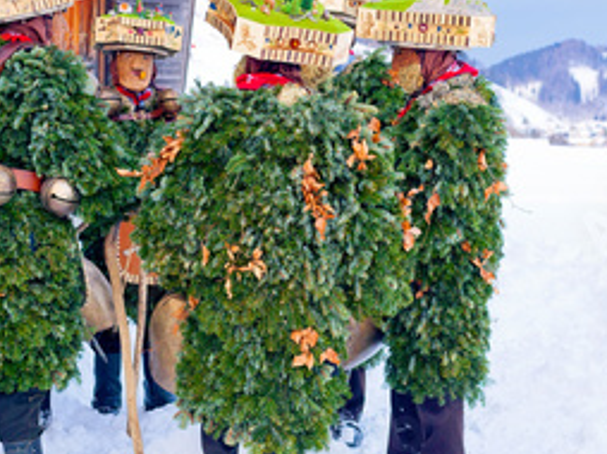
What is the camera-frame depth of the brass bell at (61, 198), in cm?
376.6
